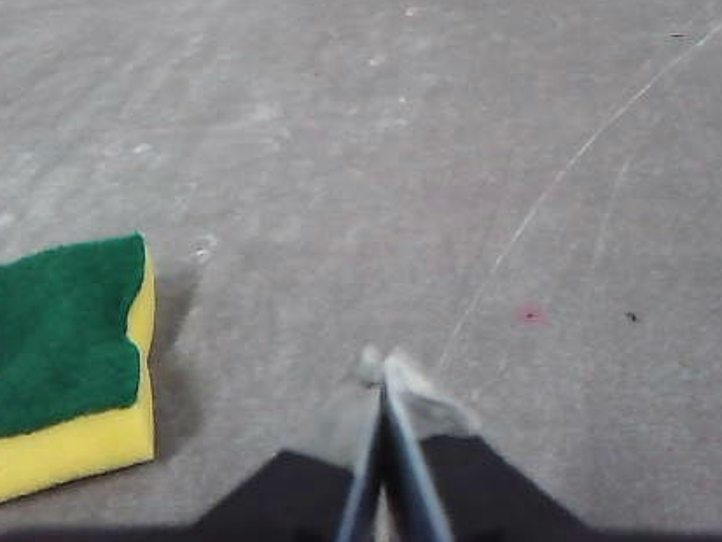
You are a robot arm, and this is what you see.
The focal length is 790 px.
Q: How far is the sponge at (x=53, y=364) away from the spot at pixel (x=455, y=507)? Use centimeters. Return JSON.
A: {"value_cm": 22.8}
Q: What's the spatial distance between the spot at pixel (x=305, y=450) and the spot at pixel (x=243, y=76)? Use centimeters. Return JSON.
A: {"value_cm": 47.2}
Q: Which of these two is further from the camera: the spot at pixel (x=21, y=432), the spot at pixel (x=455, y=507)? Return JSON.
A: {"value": "spot at pixel (x=21, y=432)"}
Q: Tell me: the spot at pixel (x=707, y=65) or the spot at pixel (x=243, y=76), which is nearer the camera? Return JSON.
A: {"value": "spot at pixel (x=707, y=65)"}
